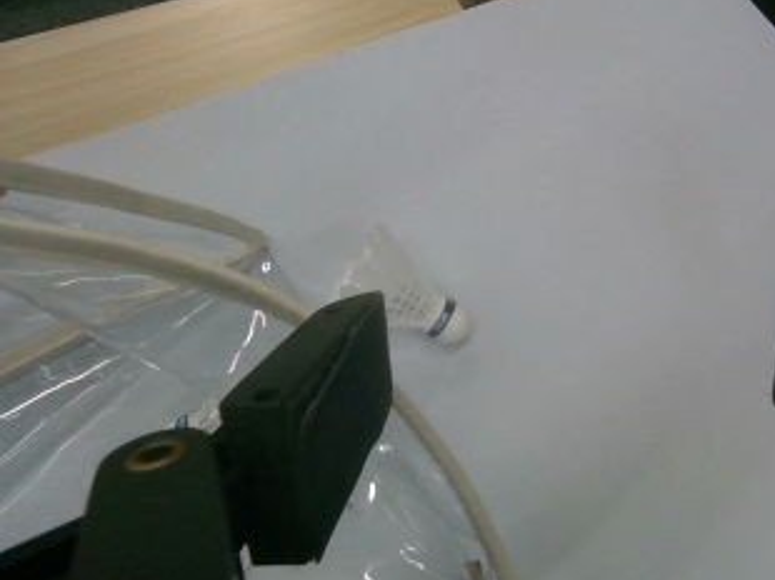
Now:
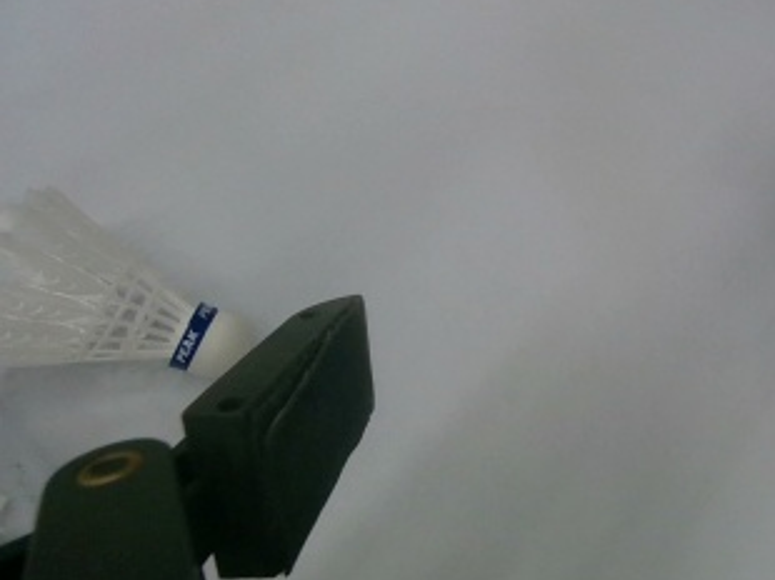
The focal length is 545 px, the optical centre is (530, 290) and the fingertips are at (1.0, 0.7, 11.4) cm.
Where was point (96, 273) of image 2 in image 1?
[393, 273]
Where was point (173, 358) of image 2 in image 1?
[432, 328]
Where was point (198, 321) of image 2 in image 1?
[448, 306]
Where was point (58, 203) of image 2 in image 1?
[383, 232]
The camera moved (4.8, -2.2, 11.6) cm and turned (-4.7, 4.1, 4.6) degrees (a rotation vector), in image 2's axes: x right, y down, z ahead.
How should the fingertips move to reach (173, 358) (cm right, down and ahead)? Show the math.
In image 1: (432, 328)
Lens distortion: small
Corrected for the turn = (432, 328) rotated by (4.7, -4.1, -4.6) degrees = (393, 293)
Parallax in x = 393 − 173 = 220 px
Pixels from centre = 393 − 530 = -137 px
Depth = (focal length × move right − pixels from centre × move ahead) ÷ parallax = (545 × 4.8 − (-137) × 11.6) ÷ 220 = (2616 − (-1589.2)) ÷ 220 = 4205.2 ÷ 220 = 19.1 cm
Right of the camera ≈ -12.7 cm
Down from the camera ≈ 2.4 cm
Offset = (right, down, depth) − fingertips = (-12.7, 2.4, 19.1) − (1.0, 0.7, 11.4) = (-13.7, 1.7, 7.7) cm
Would the fingertips close on that exact spot? no
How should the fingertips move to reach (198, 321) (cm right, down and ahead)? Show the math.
In image 1: (448, 306)
Lens distortion: small
Corrected for the turn = (448, 306) rotated by (4.7, -4.1, -4.6) degrees = (407, 269)
Parallax in x = 407 − 198 = 209 px
Pixels from centre = 407 − 530 = -123 px
Depth = (focal length × move right − pixels from centre × move ahead) ÷ parallax = (545 × 4.8 − (-123) × 11.6) ÷ 209 = (2616 − (-1426.8)) ÷ 209 = 4042.8 ÷ 209 = 19.3 cm
Right of the camera = (x − centre x) × depth ÷ focal length = (198 − 530) × 19.3 ÷ 545 = -11.8 cm
Down from the camera = (y − centre y) × depth ÷ focal length = (321 − 290) × 19.3 ÷ 545 = 1.1 cm
Offset = (right, down, depth) − fingertips = (-11.8, 1.1, 19.3) − (1.0, 0.7, 11.4) = (-12.8, 0.4, 7.9) cm
Would the fingertips close on that exact spot? no
